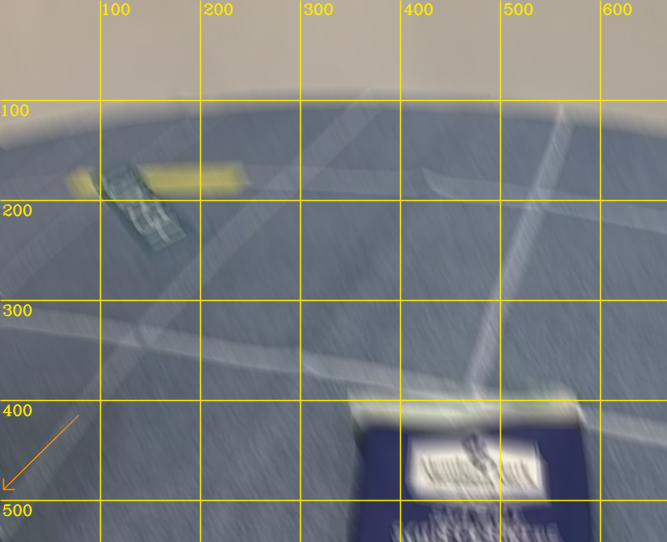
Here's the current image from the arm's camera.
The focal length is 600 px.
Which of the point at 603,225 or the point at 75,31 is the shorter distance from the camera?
the point at 603,225
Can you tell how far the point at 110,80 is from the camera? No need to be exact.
484 millimeters
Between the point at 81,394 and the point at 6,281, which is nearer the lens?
the point at 81,394
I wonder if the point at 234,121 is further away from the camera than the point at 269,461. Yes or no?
yes
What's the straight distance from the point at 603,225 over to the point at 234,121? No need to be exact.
265 millimeters
